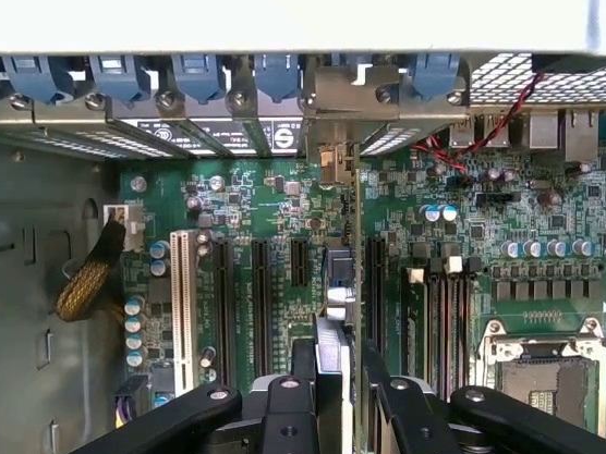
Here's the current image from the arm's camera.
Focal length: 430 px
Distance of the gpu at (354, 281) from the lens in cm? Just the number.
14
Distance of the spot at pixel (184, 25) from the lens in cm? Just the number.
8
Distance of the spot at pixel (168, 418) from the lens in cm? Just the number.
9
Distance of the spot at pixel (153, 368) from the lens in cm? Just the number.
23
Distance of the spot at pixel (126, 184) from the lens in cm? Just the number.
23
Distance of the spot at pixel (228, 299) from the lens in cm? Just the number.
23
For this image, determine the depth of the spot at pixel (474, 419). [cm] Just the number.
10
The spot at pixel (240, 46): more than 4 cm from the lens or not? Reply YES or NO.
YES
